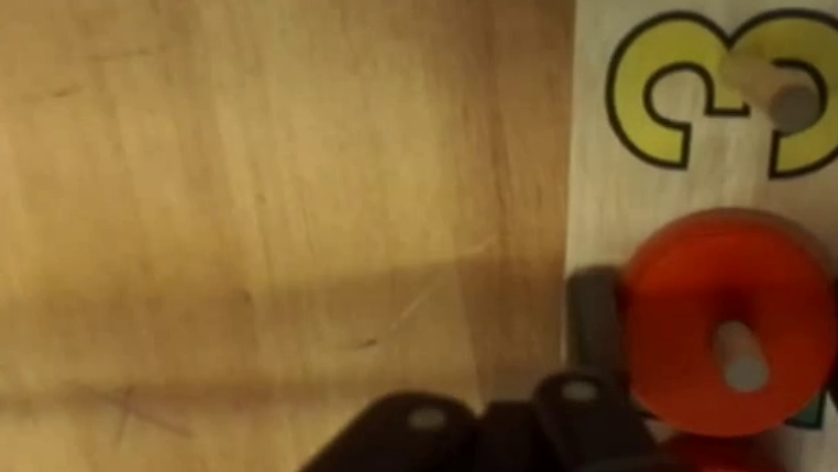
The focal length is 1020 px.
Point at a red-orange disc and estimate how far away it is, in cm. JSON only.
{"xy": [728, 268], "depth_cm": 16.8}
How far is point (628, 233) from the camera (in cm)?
17.9
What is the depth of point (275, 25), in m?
0.17
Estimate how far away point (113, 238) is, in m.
0.18
